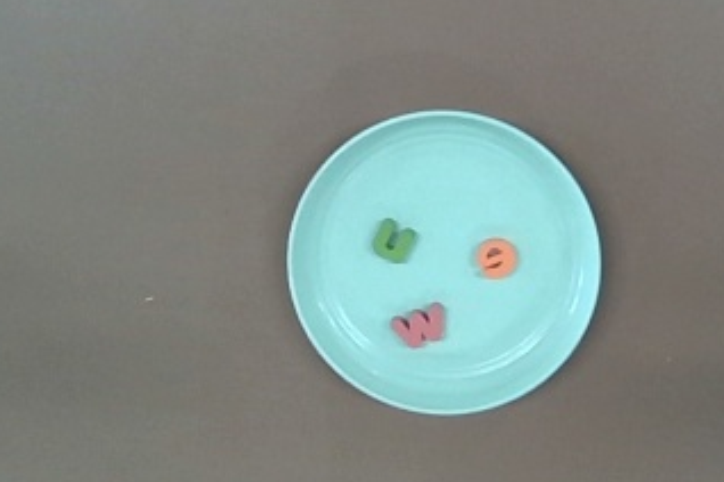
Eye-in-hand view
[request] Judging by the image, how wide do you think the green plate is?
[reply] approximately 7.8 inches
